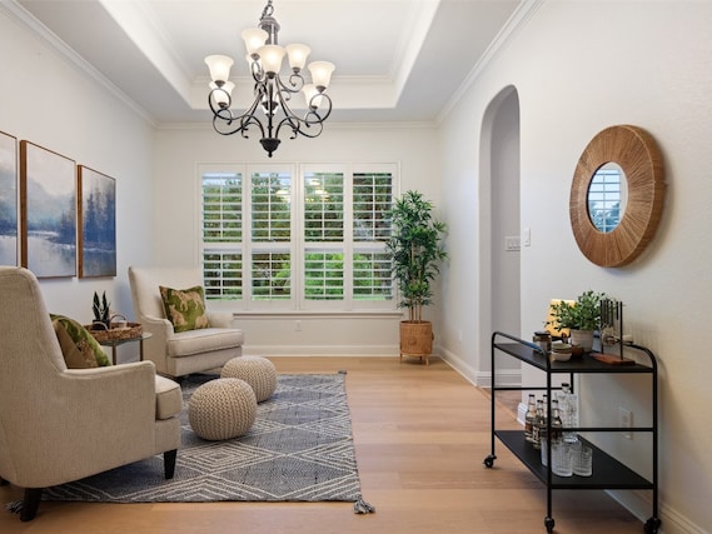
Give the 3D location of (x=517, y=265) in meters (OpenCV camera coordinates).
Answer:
(1.48, -0.01, 4.38)

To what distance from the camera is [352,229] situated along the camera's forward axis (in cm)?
573

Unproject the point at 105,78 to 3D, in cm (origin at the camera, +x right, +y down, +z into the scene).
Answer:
(-225, -170, 426)

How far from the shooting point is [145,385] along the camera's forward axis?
88.5 inches

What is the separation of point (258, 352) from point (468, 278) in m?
2.67

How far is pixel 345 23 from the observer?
3925 mm

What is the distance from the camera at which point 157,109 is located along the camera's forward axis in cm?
516

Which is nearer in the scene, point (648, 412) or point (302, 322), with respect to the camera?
point (648, 412)

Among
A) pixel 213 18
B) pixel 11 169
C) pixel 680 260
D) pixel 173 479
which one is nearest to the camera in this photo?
pixel 680 260

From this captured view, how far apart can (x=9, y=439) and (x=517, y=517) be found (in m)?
2.19

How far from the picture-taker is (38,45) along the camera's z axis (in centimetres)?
336

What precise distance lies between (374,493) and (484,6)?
3029mm

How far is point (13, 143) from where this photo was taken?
3.06m

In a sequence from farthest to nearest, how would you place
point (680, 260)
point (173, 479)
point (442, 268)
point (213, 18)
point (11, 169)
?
point (442, 268) → point (213, 18) → point (11, 169) → point (173, 479) → point (680, 260)

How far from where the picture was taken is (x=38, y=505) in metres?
2.09

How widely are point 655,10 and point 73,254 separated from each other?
405 centimetres

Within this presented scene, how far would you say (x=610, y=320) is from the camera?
213 cm

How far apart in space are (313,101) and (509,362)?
9.50 ft

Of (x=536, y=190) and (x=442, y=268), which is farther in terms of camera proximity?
(x=442, y=268)

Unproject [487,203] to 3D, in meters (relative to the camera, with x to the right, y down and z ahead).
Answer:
(1.16, -0.56, 4.21)

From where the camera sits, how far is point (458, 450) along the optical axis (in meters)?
2.79

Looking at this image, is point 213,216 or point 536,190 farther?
point 213,216

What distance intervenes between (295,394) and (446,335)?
214 cm
